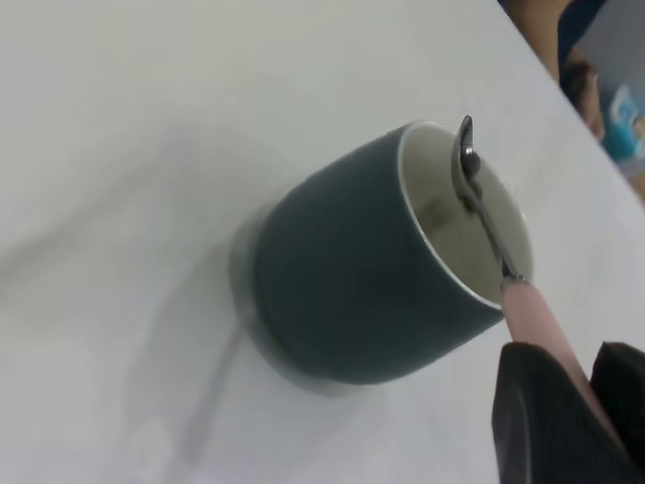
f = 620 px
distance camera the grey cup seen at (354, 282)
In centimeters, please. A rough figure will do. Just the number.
22
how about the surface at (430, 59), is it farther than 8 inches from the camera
Yes
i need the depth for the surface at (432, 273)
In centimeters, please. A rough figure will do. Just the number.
20
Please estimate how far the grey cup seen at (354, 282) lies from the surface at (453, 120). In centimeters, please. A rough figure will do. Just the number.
29
